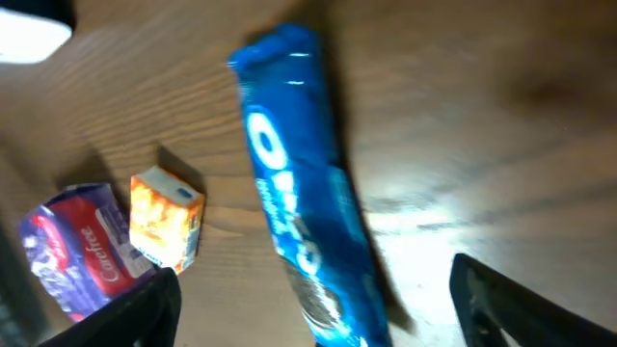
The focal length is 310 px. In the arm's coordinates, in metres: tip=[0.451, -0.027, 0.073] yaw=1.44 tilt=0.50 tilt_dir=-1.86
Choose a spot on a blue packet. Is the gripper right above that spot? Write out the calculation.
Blue packet: pixel (311, 211)
Spot straight below the gripper: (382, 191)
Offset right in the image ≈ -0.027 m
Offset up in the image ≈ -0.007 m
Image right, in the arm's axes = (cos(yaw), sin(yaw)) = (cos(1.44), sin(1.44)) = (0.130, 0.991)
Image up, in the arm's axes = (-sin(yaw), cos(yaw)) = (-0.991, 0.130)
Move = offset right · image right + offset up · image up = -0.027 · (0.130, 0.991) + (-0.007) · (-0.991, 0.130) = (0.003, -0.028) m
Target = tip + move = (0.451, -0.027) + (0.003, -0.028) = (0.454, -0.055) m
Length of the move = √(0.003² + (-0.028)²) = 0.028 m
Lined up (within 0.02 m)? 0.028 ≥ 0.02, so no
